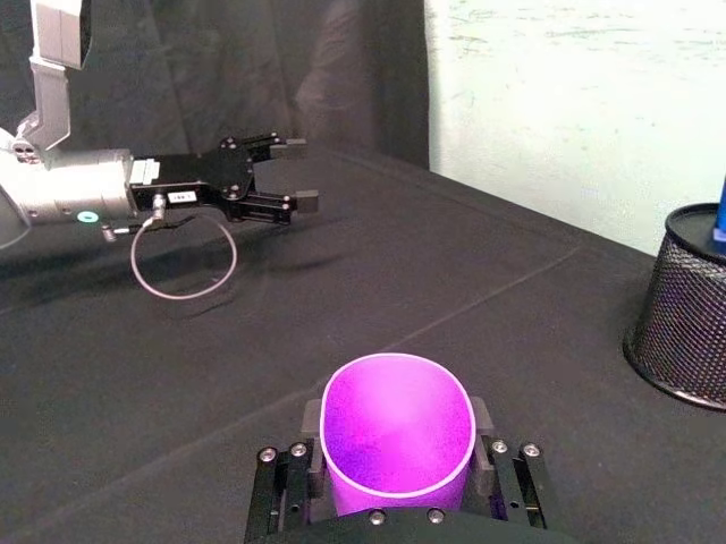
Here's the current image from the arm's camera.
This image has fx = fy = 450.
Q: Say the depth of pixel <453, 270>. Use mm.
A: 422 mm, roughly.
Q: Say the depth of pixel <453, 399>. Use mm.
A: 156 mm, roughly.
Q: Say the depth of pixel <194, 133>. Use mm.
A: 764 mm, roughly.
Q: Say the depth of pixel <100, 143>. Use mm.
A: 697 mm, roughly.
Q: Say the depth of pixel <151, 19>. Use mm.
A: 663 mm, roughly.
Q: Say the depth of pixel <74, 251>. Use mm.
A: 523 mm, roughly.
